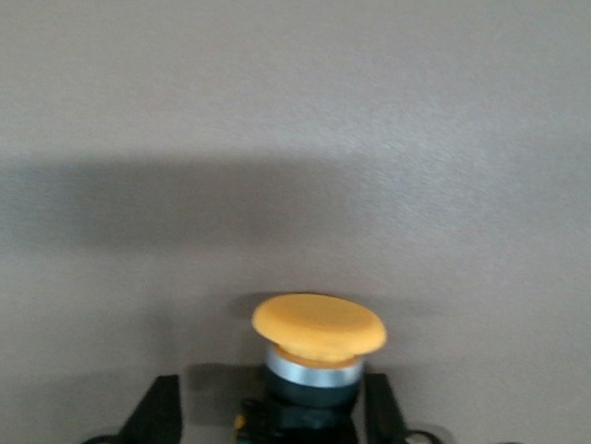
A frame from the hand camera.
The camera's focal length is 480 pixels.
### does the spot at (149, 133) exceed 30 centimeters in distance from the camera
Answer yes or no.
No.

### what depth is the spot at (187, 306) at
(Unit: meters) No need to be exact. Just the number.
0.16

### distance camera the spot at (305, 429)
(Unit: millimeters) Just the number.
138

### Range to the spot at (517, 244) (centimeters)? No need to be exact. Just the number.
16

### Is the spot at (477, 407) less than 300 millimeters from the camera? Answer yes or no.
Yes.

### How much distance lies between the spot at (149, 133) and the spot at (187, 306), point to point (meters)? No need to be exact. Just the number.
0.06

